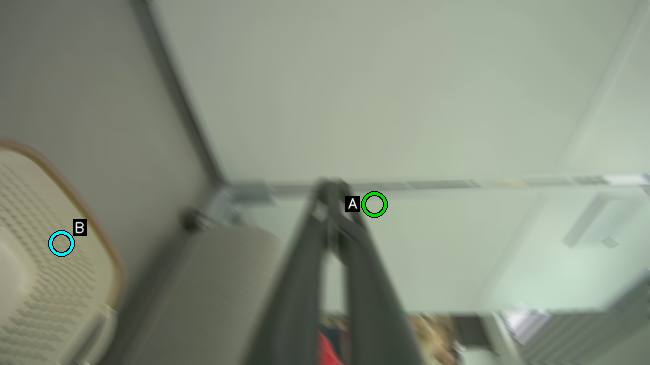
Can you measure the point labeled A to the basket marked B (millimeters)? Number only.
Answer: 829
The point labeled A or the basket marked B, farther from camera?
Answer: point labeled A
